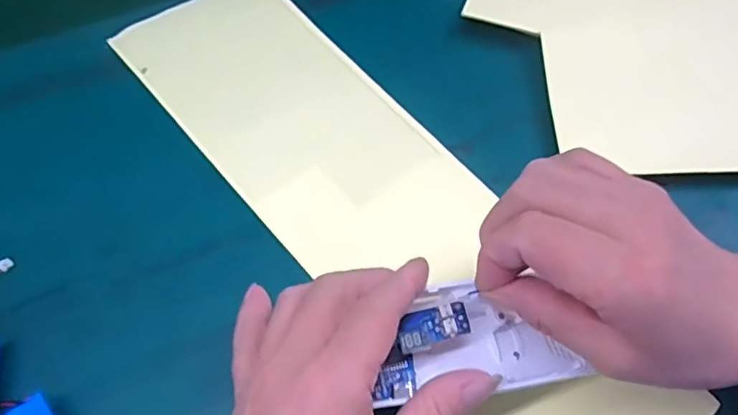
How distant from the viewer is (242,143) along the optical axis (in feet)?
1.162

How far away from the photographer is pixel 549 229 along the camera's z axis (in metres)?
0.201

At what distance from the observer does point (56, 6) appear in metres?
1.167

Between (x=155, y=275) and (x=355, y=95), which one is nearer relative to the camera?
(x=155, y=275)

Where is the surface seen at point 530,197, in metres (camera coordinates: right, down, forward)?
(0.062, -0.004, 0.211)

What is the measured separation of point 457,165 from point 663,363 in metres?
0.170

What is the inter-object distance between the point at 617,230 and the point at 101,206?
0.283 meters

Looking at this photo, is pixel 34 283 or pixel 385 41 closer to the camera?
pixel 34 283

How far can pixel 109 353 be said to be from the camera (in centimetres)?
30.1

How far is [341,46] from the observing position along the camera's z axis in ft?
1.264

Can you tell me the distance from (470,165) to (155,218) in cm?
18.0

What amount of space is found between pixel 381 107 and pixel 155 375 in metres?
0.192

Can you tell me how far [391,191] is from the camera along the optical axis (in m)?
0.327

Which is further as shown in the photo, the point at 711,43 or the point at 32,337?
the point at 711,43

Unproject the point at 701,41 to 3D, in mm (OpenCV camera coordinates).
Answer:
(257, -129, 416)

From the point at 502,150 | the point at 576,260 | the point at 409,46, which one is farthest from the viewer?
the point at 409,46

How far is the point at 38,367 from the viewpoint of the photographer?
11.72 inches

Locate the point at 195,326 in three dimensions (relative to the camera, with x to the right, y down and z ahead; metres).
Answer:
(-0.086, 0.061, 0.304)

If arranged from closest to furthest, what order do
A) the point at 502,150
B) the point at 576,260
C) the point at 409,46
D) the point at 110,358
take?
the point at 576,260
the point at 110,358
the point at 502,150
the point at 409,46

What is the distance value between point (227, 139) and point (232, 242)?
69mm

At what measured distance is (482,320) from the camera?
0.262 metres

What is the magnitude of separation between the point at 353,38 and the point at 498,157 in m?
0.129

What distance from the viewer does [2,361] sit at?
0.296m
